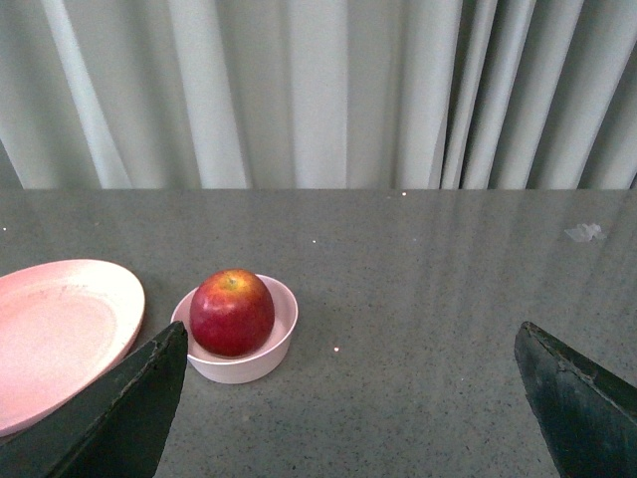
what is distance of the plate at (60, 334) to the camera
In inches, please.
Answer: 16.2 in
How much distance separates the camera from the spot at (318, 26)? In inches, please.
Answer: 22.2 in
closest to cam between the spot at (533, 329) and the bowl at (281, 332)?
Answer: the spot at (533, 329)
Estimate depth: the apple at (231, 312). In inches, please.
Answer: 13.5 in
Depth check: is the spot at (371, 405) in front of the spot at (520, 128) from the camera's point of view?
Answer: yes
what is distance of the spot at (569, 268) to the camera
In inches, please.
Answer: 20.2 in
